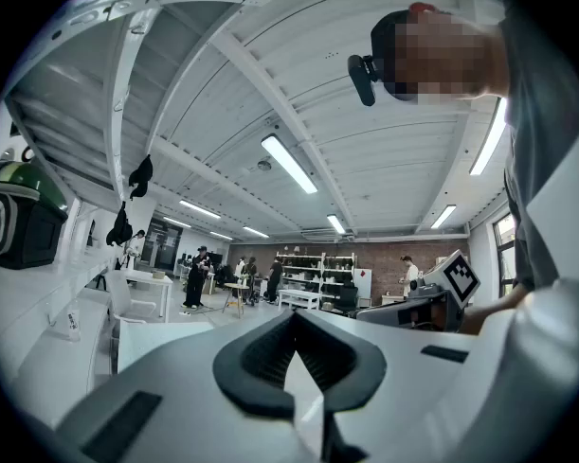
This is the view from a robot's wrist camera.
**Would the spot at <270, 151> be more than 2 m from the camera in this shot? Write 1 for yes and 0 for no.**
0

**Okay, the spot at <406, 193> versus the spot at <193, 329>: which one's closer to the camera?**
The spot at <193, 329> is nearer.

**Please determine how far apart the spot at <406, 193> and the spot at <409, 196> are.**
About 0.17 m.

